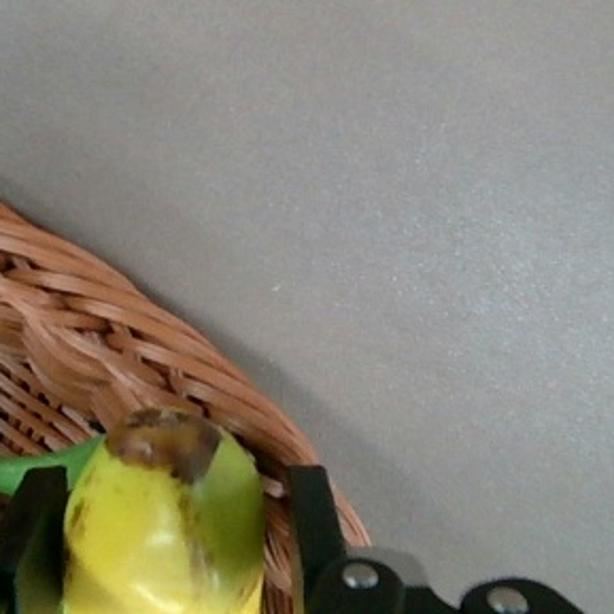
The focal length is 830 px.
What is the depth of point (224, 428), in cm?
16.3
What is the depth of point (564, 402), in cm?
22.5
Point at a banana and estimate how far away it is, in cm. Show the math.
Position in the image: (164, 523)
Opposite edges: (65, 560), (263, 565)
Apparent size = √((263 - 65)² + (565 - 560)²) = 198 px
Real size ≈ 3.4 cm
Depth = focal length · real size / apparent size = 830 · 3.4 / 198 = 14.3 cm
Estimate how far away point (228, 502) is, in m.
0.140
